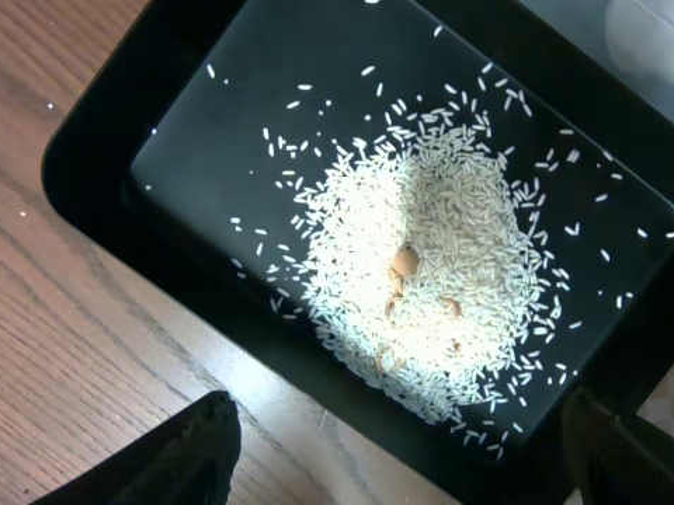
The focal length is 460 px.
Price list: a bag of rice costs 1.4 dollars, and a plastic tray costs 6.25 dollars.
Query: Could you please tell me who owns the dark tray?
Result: I'm sorry, but the photo can't tell me who owns it.
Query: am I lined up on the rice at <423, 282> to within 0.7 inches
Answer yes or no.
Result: no
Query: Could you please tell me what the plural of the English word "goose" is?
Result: It is "geese".
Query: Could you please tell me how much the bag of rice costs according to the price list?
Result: The bag of rice costs 1.4 dollars.
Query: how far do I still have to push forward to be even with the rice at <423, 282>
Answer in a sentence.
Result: It's 5.0 inches.
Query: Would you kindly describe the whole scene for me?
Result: A dark, rectangular tray rests on a brown wood-grain surface, holding a brightly lit mound of white grains with more grains scattered around it. A small, rounded tan object and some thin brownish pieces poke out of the mound. Dark gripper parts appear at the bottom corners, and part of a pale, translucent object is visible at the top right.
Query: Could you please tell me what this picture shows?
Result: It shows a heap of white, rice-like grains in a dark tray on a wooden surface, with a few small brownish objects partly buried in the grains.
